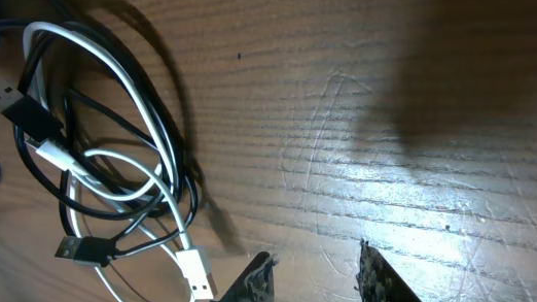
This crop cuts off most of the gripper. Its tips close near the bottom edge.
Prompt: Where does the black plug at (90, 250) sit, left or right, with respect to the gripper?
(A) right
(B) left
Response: (B)

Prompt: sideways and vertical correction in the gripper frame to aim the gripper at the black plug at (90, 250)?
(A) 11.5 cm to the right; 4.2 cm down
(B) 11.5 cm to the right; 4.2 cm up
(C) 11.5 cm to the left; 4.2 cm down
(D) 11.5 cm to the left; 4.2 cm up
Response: (C)

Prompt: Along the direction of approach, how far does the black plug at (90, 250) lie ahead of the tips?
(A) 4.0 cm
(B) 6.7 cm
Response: (B)

